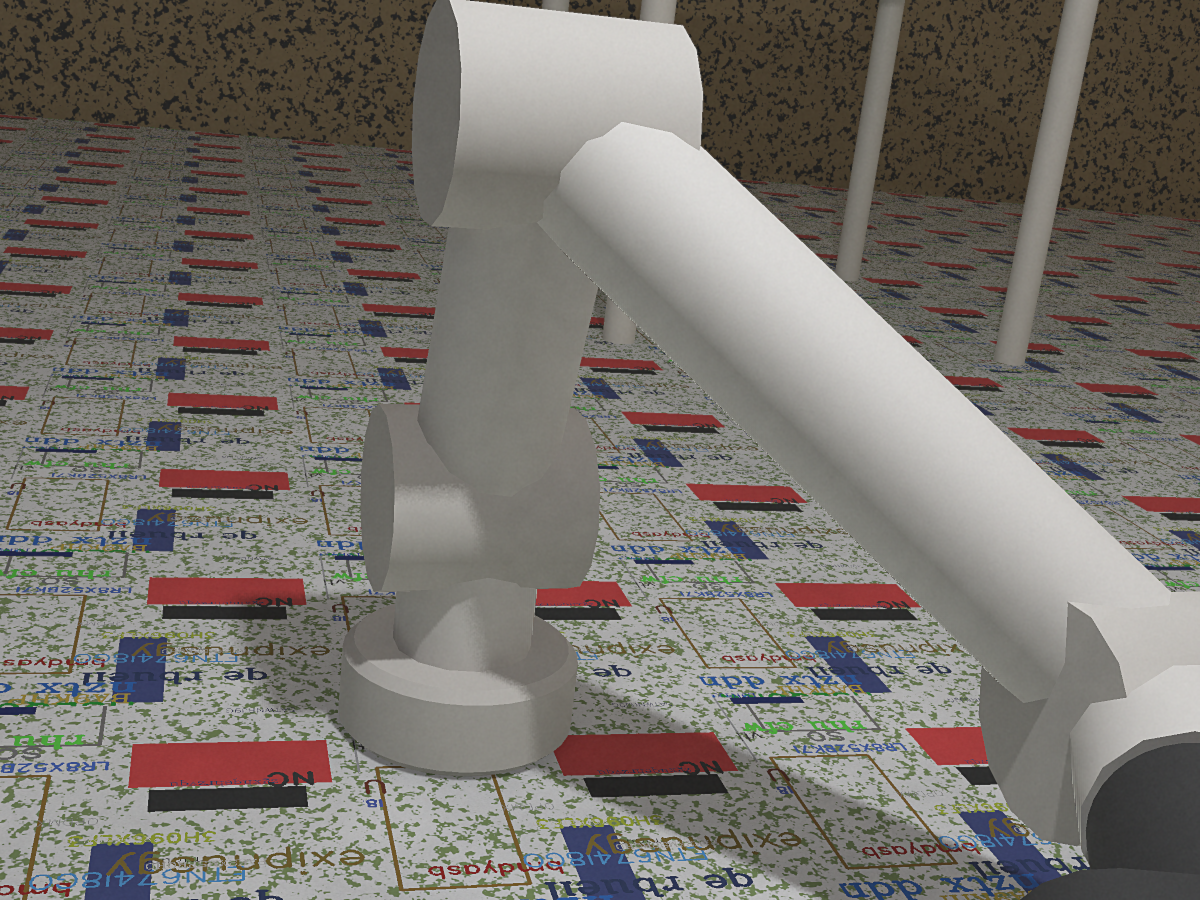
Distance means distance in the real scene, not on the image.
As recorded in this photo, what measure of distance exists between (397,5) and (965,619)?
2.18m

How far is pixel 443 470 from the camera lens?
50.8 cm

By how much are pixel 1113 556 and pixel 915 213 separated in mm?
2106

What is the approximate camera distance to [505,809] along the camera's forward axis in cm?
51.5

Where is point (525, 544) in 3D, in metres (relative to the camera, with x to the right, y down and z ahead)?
(-0.027, 0.034, 0.520)

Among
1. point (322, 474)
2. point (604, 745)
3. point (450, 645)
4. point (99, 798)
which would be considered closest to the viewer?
point (99, 798)

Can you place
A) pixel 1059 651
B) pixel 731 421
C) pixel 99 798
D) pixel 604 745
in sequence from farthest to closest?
pixel 731 421 > pixel 604 745 > pixel 99 798 > pixel 1059 651

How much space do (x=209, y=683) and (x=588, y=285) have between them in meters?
0.23

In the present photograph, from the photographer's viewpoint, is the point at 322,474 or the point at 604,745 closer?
the point at 604,745

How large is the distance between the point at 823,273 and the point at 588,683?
0.25 meters

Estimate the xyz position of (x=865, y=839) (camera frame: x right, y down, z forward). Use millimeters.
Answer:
(96, 140, 523)

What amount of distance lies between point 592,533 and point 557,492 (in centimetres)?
2.0

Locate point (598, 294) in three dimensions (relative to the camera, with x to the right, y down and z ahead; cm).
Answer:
(-0.1, -15.4, 144.3)

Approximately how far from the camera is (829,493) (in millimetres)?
423

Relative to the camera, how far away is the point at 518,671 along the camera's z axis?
21.34 inches

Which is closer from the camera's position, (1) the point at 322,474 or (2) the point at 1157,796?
(2) the point at 1157,796

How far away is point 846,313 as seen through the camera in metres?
0.42

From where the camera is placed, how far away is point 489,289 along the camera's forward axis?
466mm

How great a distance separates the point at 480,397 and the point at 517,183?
8.6cm

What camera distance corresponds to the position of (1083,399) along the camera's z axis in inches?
48.93

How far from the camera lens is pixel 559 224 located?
0.44 m

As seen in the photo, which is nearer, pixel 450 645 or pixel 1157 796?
pixel 1157 796

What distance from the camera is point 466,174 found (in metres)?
0.42
